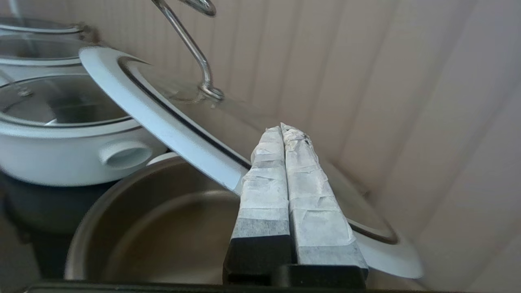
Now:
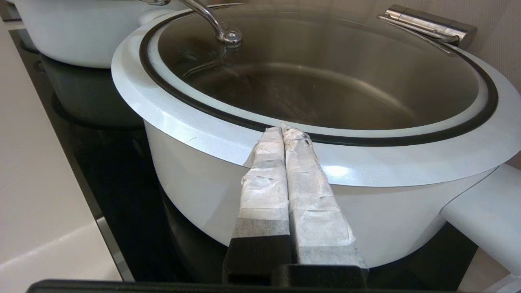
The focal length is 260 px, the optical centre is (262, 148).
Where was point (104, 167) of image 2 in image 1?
out of view
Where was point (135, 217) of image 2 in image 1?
out of view
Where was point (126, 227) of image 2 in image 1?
out of view
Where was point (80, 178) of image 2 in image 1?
out of view
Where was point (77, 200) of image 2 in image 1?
out of view
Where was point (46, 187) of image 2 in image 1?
out of view
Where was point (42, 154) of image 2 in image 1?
out of view
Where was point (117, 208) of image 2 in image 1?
out of view
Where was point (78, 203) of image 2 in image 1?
out of view
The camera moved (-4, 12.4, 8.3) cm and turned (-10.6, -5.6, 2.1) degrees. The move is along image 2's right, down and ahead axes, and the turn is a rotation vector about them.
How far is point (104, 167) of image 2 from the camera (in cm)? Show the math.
In image 1: out of view, so can't triangulate
Depth by eye ≈ 23.8 cm
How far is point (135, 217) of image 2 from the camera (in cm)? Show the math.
In image 1: out of view, so can't triangulate
Depth by eye ≈ 19.8 cm
